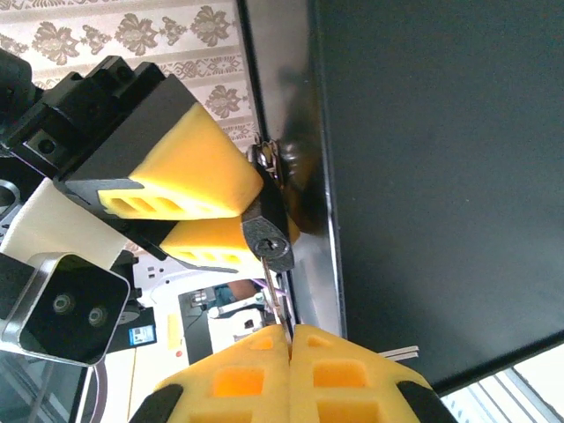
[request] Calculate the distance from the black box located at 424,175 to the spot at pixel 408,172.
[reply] 0.006 m
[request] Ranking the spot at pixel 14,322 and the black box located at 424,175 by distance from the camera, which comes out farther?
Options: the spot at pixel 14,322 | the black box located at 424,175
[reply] the spot at pixel 14,322
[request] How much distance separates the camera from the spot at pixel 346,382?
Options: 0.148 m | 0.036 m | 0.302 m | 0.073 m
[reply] 0.073 m
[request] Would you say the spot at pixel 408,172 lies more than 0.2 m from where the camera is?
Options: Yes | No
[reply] No
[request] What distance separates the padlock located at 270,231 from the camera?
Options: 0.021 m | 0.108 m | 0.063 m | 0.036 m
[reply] 0.108 m
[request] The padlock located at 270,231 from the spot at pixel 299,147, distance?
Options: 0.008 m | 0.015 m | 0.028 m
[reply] 0.028 m
